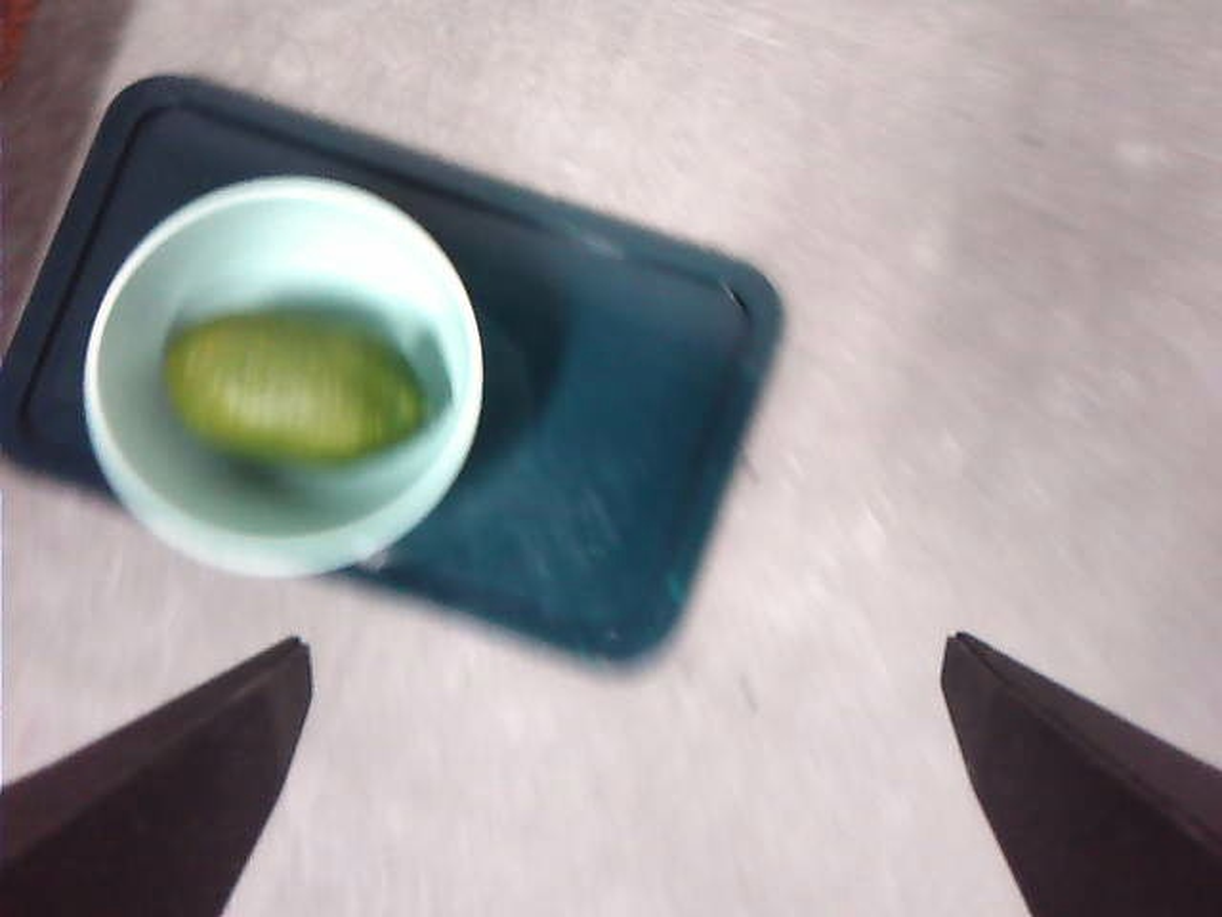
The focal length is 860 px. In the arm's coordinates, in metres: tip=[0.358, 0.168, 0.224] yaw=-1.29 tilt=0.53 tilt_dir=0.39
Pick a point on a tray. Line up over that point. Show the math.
Tray: at (632, 459)
Spot straight below the gripper: (657, 621)
Offset right in the image ≈ -0.009 m
Offset up in the image ≈ 0.059 m
Image right, in the arm's axes = (cos(yaw), sin(yaw)) = (cos(-1.29), sin(-1.29)) = (0.277, -0.961)
Image up, in the arm's axes = (-sin(yaw), cos(yaw)) = (0.961, 0.277)
Move = offset right × image right + offset up × image up = -0.009 × (0.277, -0.961) + 0.059 × (0.961, 0.277) = (0.054, 0.025) m
Goal = tip + move = (0.358, 0.168) + (0.054, 0.025) = (0.412, 0.193) m
Length of the move = √(0.054² + 0.025²) = 0.060 m
Already lined up (within 0.02 m)? 0.060 ≥ 0.02, so no
